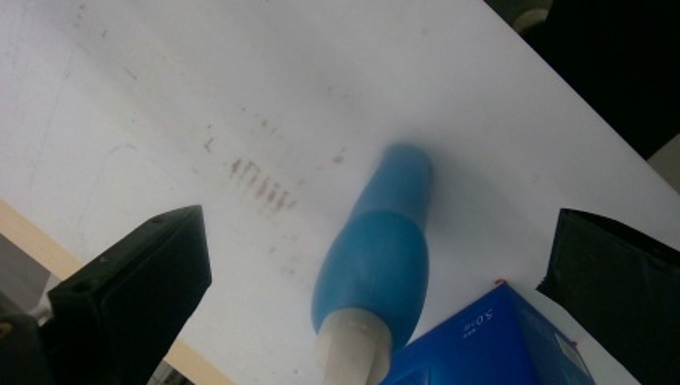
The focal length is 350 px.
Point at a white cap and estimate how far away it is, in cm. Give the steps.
Location: (353, 348)
Endpoints: (315, 346), (390, 346)
Apparent size = 390 − 315 = 75 px
Actual size ≈ 3.2 cm
Distance from the camera = focal length × actual size / apparent size = 350 × 3.2 / 75 = 14.9 cm
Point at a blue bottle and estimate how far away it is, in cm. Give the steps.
Location: (371, 281)
Endpoints: (329, 253), (425, 281)
Apparent size = √((425 − 329)² + (281 − 253)²) = 100 px
Actual size ≈ 4.6 cm
Distance from the camera = focal length × actual size / apparent size = 350 × 4.6 / 100 = 16.1 cm
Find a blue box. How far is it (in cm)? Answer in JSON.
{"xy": [496, 345], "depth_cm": 27.4}
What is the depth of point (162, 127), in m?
0.35
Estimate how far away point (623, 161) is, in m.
0.26
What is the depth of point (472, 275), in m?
0.33
